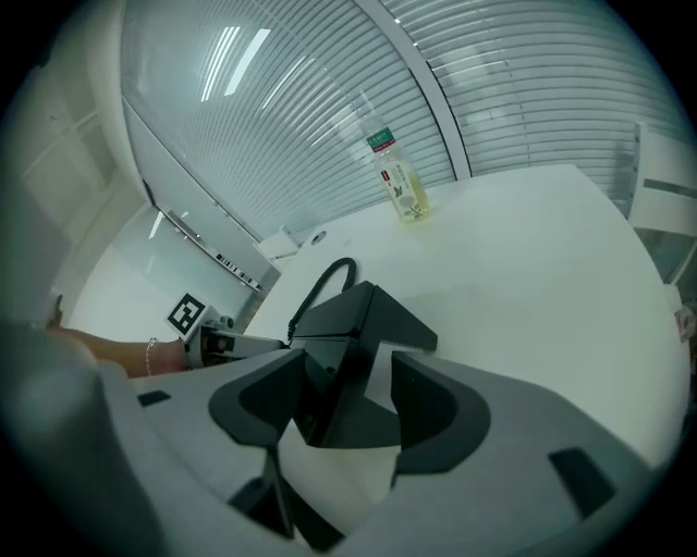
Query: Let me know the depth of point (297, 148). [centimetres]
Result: About 41 cm from the camera.
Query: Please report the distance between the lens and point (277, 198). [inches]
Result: Depth: 24 in.
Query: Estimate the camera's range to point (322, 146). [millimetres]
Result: I'd estimate 388 mm.
